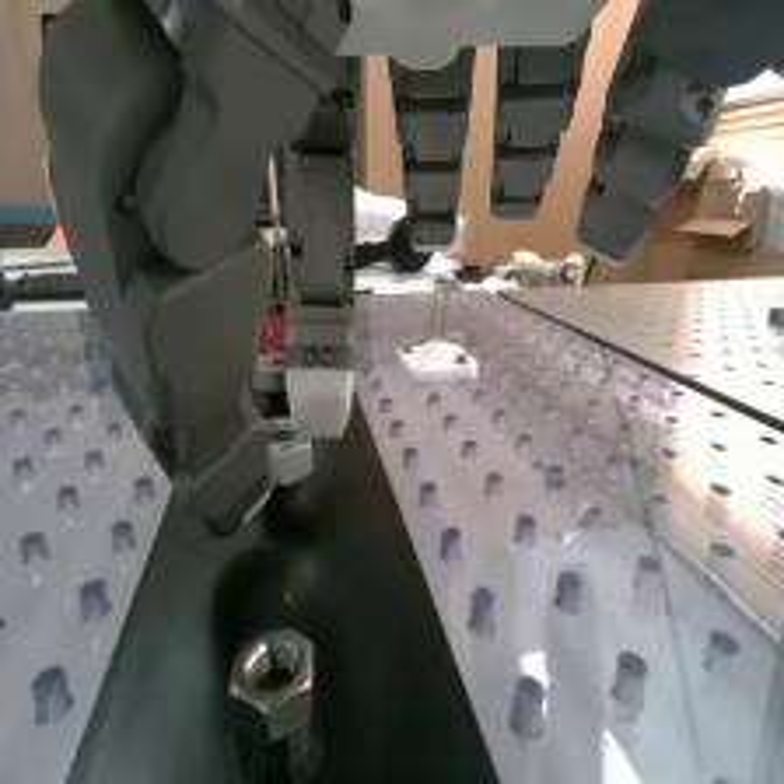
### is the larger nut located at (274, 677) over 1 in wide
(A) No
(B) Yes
(A)

